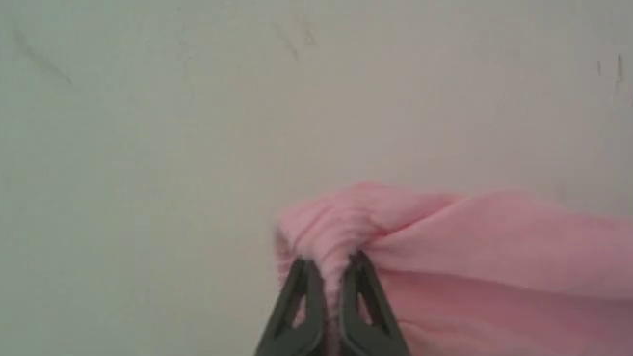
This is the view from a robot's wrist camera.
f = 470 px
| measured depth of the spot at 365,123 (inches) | 7.7 |
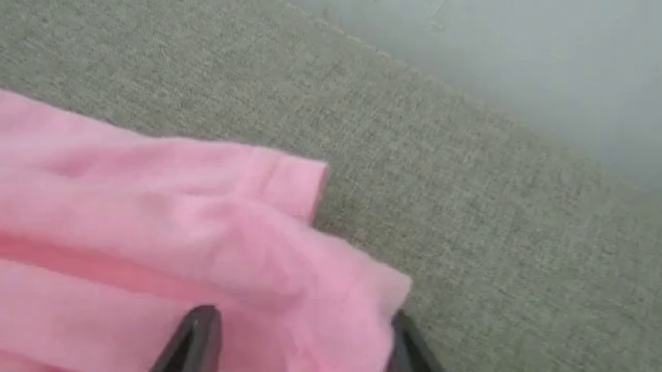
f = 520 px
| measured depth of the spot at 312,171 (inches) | 5.2 |
